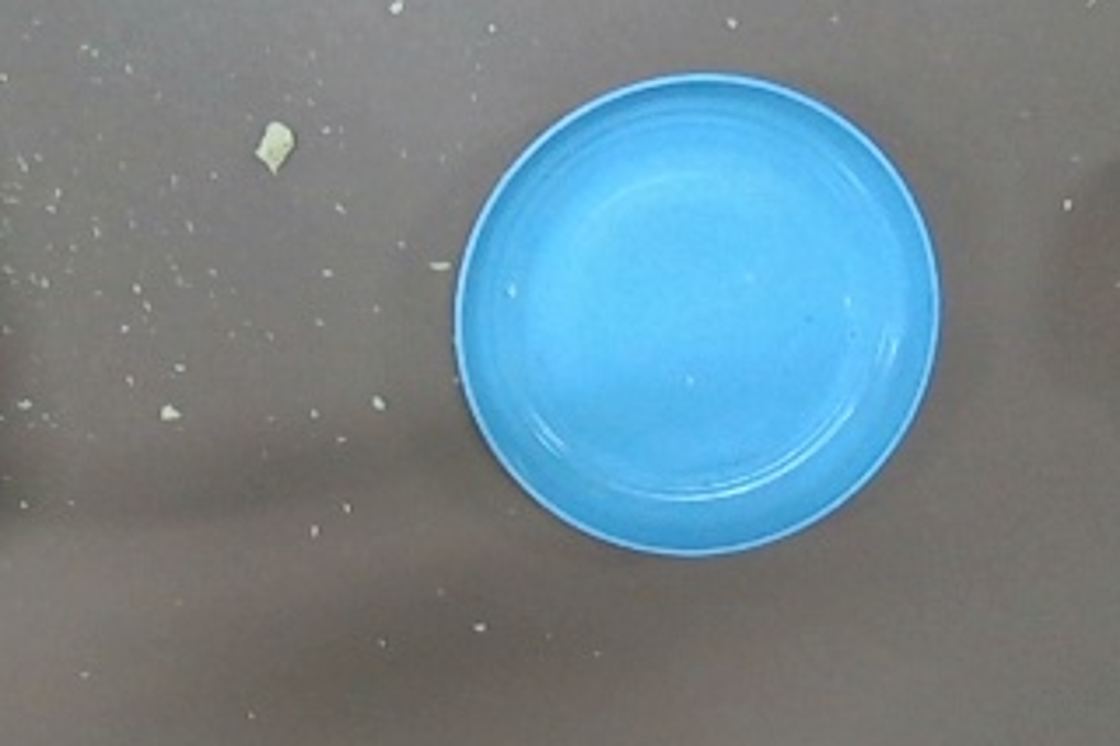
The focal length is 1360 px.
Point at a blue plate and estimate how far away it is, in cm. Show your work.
Location: (694, 274)
Edges: (456, 315), (936, 315)
Apparent size = 936 - 456 = 480 px
Actual size: about 19.8 cm
Depth = focal length * actual size / apparent size = 1360 * 19.8 / 480 = 56.1 cm
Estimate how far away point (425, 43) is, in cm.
55.5
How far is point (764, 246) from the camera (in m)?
0.565
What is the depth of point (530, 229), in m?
0.560
